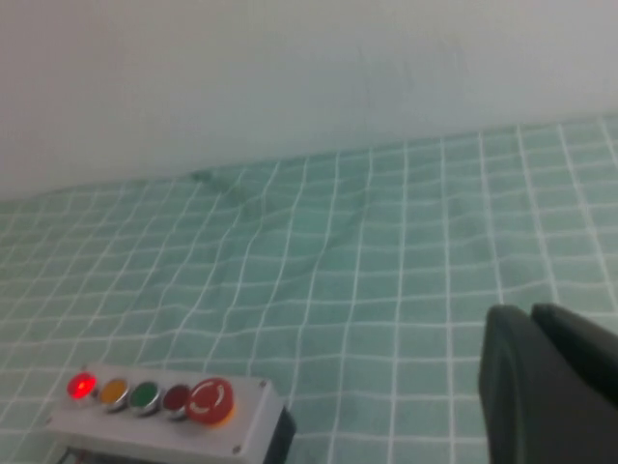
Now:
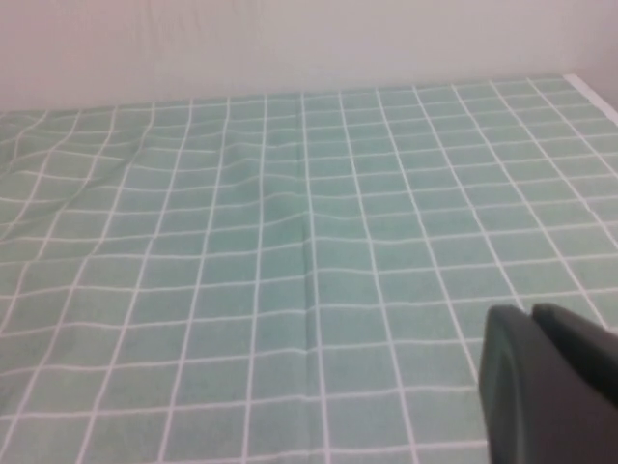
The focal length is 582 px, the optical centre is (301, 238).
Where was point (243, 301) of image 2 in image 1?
hidden
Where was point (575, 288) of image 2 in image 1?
out of view
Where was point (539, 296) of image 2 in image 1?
out of view
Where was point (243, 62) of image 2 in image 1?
[456, 102]
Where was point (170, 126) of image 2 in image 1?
[390, 173]
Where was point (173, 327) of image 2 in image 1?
[436, 401]
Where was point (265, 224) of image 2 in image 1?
[504, 291]
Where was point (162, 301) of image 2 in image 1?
[421, 372]
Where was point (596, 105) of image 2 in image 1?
out of view
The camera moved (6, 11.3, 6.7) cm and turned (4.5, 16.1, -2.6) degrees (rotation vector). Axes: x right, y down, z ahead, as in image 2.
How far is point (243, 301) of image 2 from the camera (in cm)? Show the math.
In image 1: hidden, so can't triangulate
Depth ≈ 44.0 cm
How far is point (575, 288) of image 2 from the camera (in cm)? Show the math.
In image 1: out of view, so can't triangulate
Depth ≈ 42.5 cm
